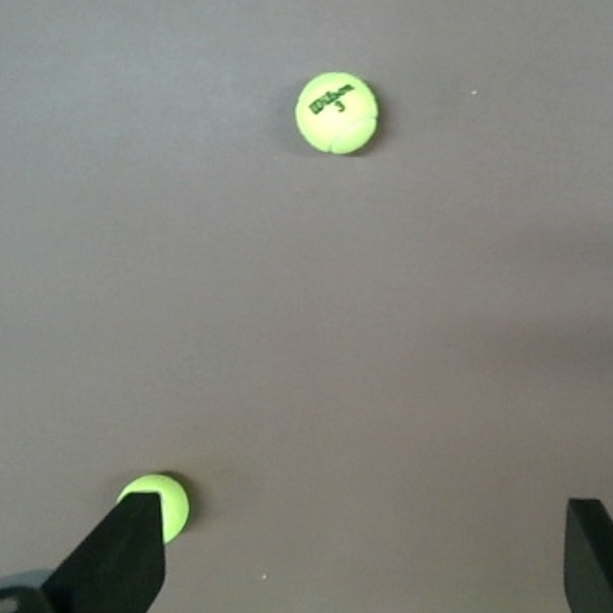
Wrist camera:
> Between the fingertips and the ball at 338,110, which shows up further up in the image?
The ball at 338,110.
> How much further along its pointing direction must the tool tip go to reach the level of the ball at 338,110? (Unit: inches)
16.3 inches.
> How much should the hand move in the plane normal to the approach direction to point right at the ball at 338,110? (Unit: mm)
48 millimeters left, 164 millimeters up.
